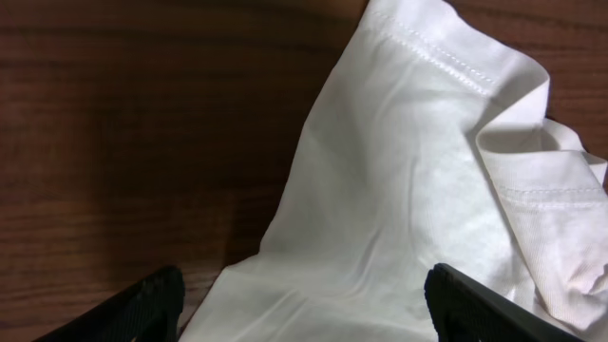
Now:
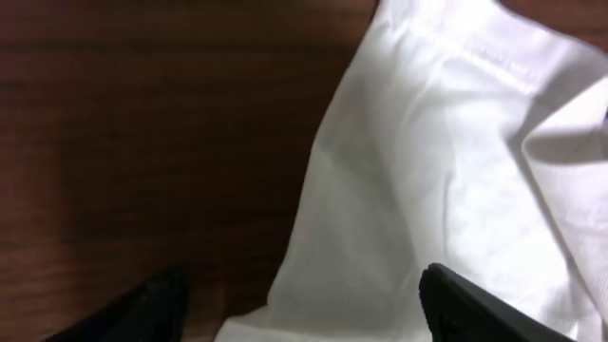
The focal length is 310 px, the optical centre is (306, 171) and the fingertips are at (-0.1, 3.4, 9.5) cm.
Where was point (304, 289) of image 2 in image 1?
[289, 244]
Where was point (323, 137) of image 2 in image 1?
[311, 122]
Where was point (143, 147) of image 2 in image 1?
[161, 121]
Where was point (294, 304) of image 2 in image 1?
[281, 255]
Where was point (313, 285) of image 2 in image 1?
[297, 241]
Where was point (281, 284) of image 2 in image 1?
[271, 238]
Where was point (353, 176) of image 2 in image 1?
[335, 155]
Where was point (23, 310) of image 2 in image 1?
[58, 250]
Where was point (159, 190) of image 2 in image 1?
[173, 157]
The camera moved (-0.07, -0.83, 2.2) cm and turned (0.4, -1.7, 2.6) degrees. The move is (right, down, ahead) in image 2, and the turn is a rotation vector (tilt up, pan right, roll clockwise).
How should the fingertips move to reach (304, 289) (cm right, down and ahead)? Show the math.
Match in image 1: (289, 244)
Lens distortion: small
Corrected for the turn = (289, 244) rotated by (-0.4, 1.7, -2.6) degrees = (302, 247)
Parallax in y = 247 - 289 = -42 px
Pixels from centre = 247 - 171 = 76 px
Depth = (focal length * move down - pixels from centre * move ahead) / parallax = (310 * (-0.83) - 76 * 2.2) / (-42) = (-257.3 - 167.2) / (-42) = -424.5 / (-42) = 10.1 cm
Right of the camera = (x - centre x) * depth / focal length = (304 - 306) * 10.1 / 310 = -0.1 cm
Down from the camera = (y - centre y) * depth / focal length = (289 - 171) * 10.1 / 310 = 3.8 cm
Offset = (right, down, depth) - fingertips = (-0.1, 3.8, 10.1) - (-0.1, 3.4, 9.5) = (0.0, 0.4, 0.6) cm
Is that point where the fingertips would close? yes
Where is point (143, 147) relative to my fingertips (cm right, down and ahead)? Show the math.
Match in image 1: (161, 121)
Lens distortion: small
Corrected for the turn = (161, 121) rotated by (-0.4, 1.7, -2.6) degrees = (170, 130)
Parallax in x = 170 - 143 = 27 px
Pixels from centre = 170 - 306 = -136 px
Depth = (focal length * move right - pixels from centre * move ahead) / parallax = (310 * (-0.07) - (-136) * 2.2) / 27 = (-21.7 - (-299.2)) / 27 = 277.5 / 27 = 10.3 cm
Right of the camera = (x - centre x) * depth / focal length = (143 - 306) * 10.3 / 310 = -5.4 cm
Down from the camera = (y - centre y) * depth / focal length = (147 - 171) * 10.3 / 310 = -0.8 cm
Offset = (right, down, depth) - fingertips = (-5.4, -0.8, 10.3) - (-0.1, 3.4, 9.5) = (-5.3, -4.2, 0.8) cm
Is that point where the fingertips would close? no
